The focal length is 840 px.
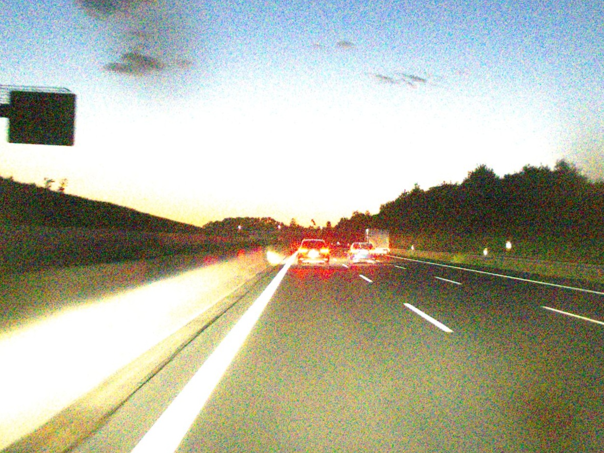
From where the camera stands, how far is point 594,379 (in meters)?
9.50

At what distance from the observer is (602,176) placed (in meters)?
77.9

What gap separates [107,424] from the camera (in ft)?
23.5

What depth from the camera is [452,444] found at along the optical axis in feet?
21.3

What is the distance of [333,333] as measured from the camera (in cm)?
1440

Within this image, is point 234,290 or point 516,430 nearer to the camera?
point 516,430

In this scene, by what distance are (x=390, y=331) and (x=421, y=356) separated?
303 centimetres

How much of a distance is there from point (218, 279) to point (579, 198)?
5684 centimetres

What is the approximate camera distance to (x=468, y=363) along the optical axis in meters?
10.9

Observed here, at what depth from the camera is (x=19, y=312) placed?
7130 millimetres

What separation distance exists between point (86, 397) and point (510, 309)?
1319 cm

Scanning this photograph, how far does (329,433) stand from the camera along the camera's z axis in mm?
6760

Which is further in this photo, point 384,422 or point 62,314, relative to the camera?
point 62,314

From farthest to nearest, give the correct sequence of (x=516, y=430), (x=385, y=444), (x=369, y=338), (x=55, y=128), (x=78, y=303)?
1. (x=55, y=128)
2. (x=369, y=338)
3. (x=78, y=303)
4. (x=516, y=430)
5. (x=385, y=444)

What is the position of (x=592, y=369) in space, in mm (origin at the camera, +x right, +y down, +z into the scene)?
(3615, 1694, 10303)

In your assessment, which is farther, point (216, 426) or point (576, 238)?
point (576, 238)

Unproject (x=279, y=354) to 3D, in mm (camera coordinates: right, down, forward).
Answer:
(-304, 1661, 11420)

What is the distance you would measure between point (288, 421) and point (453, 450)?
5.21 feet

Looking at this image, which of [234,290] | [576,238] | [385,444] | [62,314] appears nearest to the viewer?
[385,444]

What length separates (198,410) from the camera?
25.2ft

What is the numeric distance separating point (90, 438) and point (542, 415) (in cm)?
394

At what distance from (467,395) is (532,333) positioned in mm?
6428

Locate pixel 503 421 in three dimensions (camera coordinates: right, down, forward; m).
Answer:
(1.78, 1.64, 7.35)
